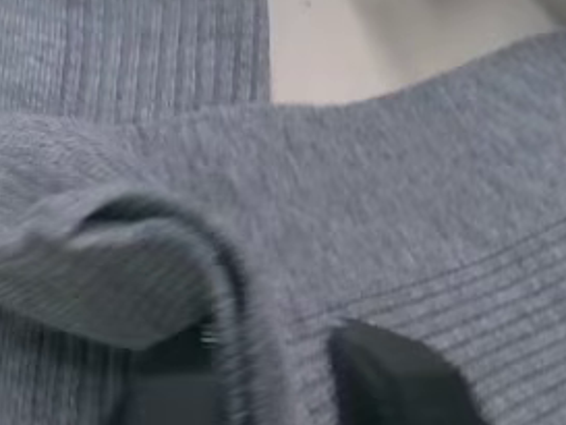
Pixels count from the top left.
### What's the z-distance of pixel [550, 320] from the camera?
13.0 cm

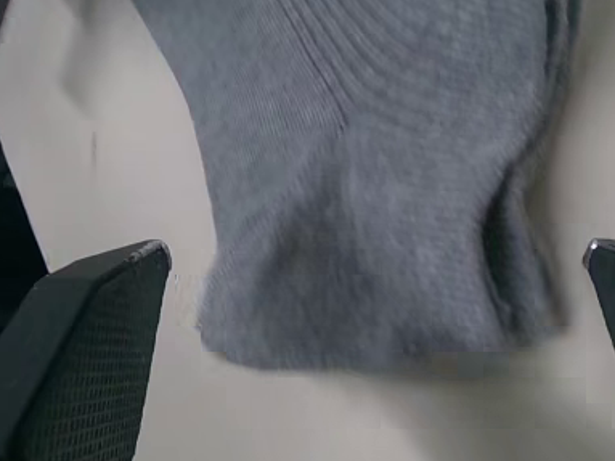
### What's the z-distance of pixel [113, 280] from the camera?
7.9 cm

